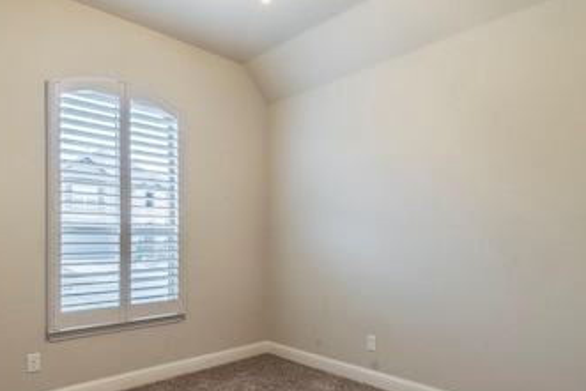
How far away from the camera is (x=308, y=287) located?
3.95 meters

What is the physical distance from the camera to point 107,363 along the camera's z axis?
3.15m

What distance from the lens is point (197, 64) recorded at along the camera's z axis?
13.1 feet

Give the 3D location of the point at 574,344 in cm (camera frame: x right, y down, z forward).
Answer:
(160, 86, 240)

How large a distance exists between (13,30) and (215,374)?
2909 mm

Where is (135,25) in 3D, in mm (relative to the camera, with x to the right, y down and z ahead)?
(-1231, -1287, 3586)

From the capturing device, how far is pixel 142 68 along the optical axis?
3603 mm

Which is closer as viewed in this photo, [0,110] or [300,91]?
[0,110]

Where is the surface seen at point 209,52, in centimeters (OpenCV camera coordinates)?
(-75, -124, 409)

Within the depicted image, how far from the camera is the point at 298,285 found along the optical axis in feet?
13.3

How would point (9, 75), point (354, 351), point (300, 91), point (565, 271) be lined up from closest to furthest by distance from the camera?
point (565, 271), point (9, 75), point (354, 351), point (300, 91)

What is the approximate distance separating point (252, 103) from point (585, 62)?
277cm

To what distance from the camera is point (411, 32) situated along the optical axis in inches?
128

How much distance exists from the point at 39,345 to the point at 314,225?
2.34 meters

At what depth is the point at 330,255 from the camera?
3.80m

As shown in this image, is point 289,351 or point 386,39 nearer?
point 386,39

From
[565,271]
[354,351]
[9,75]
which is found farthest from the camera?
[354,351]

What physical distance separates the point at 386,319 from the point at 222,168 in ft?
6.54

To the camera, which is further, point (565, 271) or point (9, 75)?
point (9, 75)

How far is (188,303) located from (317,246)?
1.25 metres

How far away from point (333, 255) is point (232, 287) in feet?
3.40

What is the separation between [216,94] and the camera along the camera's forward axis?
13.6ft

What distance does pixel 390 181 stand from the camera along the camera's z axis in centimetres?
343
